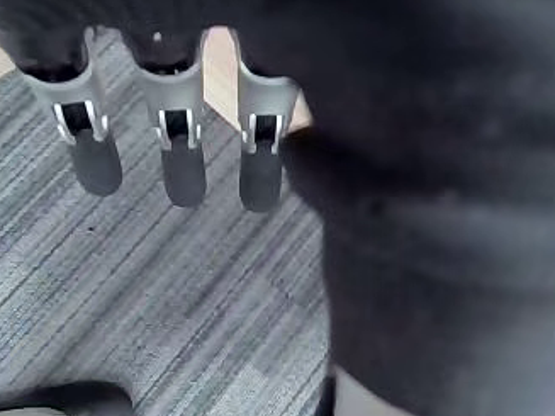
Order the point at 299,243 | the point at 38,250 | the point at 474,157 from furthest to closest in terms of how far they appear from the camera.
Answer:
the point at 299,243 → the point at 38,250 → the point at 474,157

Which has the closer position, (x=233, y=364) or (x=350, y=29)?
(x=350, y=29)

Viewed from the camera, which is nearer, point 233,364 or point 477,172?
point 477,172

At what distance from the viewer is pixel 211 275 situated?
59.7cm

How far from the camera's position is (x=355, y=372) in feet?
0.19

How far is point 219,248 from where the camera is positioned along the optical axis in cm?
60.9

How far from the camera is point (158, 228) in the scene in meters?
0.59

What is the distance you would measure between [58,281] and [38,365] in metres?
0.09

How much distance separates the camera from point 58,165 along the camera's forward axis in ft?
1.91

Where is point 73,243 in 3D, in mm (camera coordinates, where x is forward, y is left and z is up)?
(563, 226, -39)

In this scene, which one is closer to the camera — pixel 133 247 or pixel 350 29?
pixel 350 29

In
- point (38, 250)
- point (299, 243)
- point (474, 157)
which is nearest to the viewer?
point (474, 157)

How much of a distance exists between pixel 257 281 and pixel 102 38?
336mm

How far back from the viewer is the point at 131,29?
0.08 metres

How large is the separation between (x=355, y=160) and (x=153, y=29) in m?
0.04

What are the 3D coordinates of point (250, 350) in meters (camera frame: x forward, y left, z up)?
(0.586, 0.031, -0.166)

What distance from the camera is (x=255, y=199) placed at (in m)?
0.19

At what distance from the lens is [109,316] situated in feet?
1.81

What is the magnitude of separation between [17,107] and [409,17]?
0.63 meters

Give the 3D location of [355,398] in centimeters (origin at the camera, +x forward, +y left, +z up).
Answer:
(6.0, -0.9, -2.3)

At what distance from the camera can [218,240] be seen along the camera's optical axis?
61.2 cm

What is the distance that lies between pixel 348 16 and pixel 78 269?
564mm

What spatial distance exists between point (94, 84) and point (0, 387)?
47.8 centimetres
